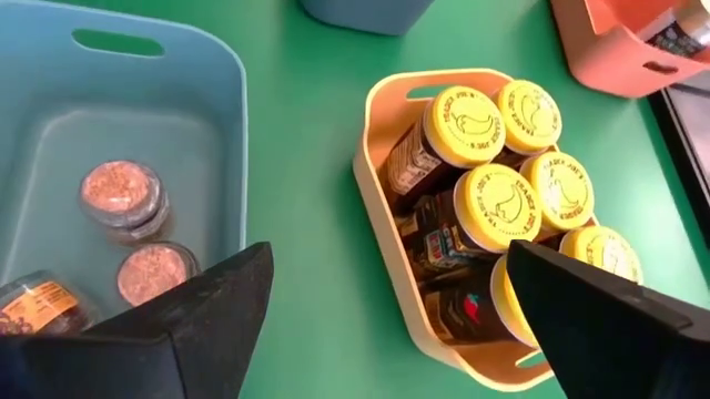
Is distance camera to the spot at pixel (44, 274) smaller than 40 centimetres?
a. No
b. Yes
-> b. Yes
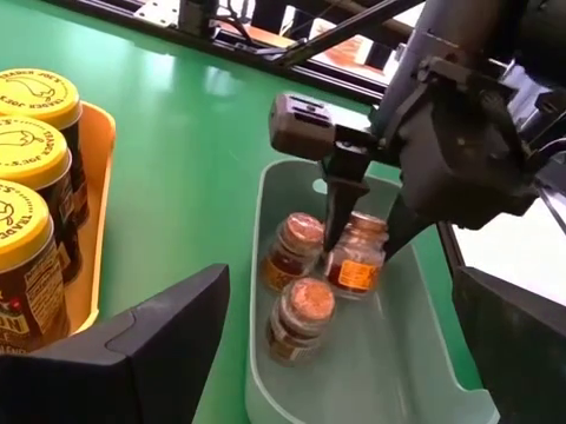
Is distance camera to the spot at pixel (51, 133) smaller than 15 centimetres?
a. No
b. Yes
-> a. No
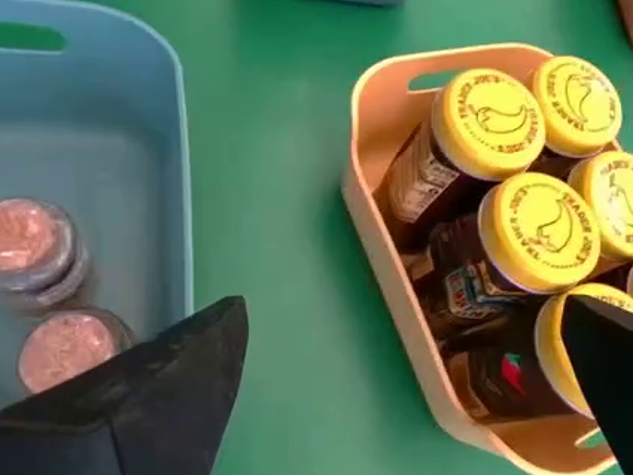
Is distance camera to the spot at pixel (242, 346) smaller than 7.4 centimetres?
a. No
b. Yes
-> a. No
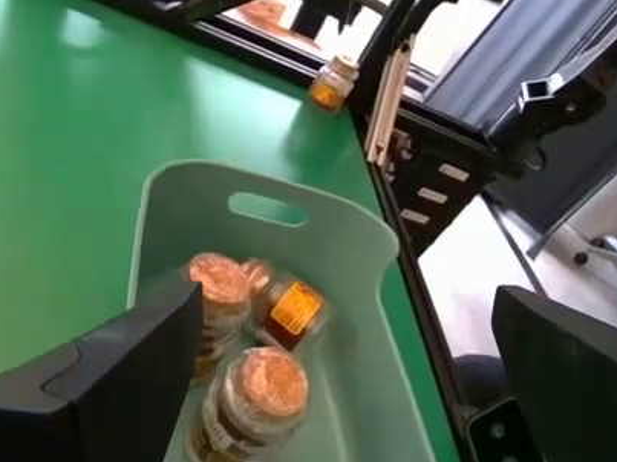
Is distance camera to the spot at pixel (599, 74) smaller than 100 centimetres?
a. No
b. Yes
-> b. Yes
